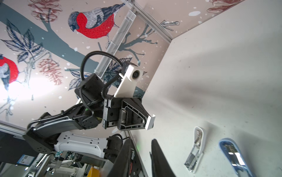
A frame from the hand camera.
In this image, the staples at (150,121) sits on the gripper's right.
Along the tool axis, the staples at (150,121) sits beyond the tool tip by 6.6cm.
